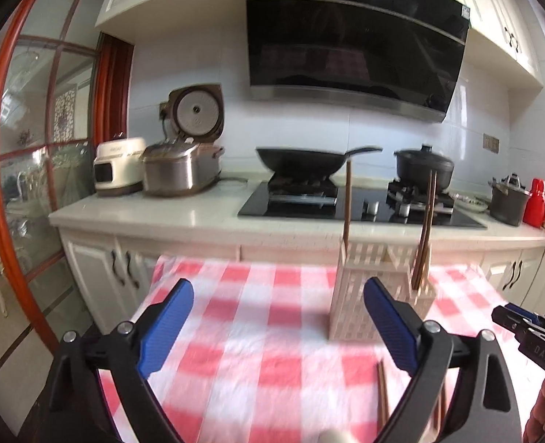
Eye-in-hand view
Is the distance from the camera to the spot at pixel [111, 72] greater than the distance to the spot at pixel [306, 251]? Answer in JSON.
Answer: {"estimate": true}
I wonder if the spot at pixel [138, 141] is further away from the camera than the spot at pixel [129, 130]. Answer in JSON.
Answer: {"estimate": false}
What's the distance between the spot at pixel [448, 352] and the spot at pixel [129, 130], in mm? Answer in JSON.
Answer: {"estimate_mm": 1393}
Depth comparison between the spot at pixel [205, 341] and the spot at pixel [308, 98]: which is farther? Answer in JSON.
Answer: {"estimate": "spot at pixel [308, 98]"}
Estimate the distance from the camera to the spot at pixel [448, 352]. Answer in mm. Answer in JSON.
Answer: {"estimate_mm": 50}
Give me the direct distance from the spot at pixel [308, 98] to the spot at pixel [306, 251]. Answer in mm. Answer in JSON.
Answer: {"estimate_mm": 661}
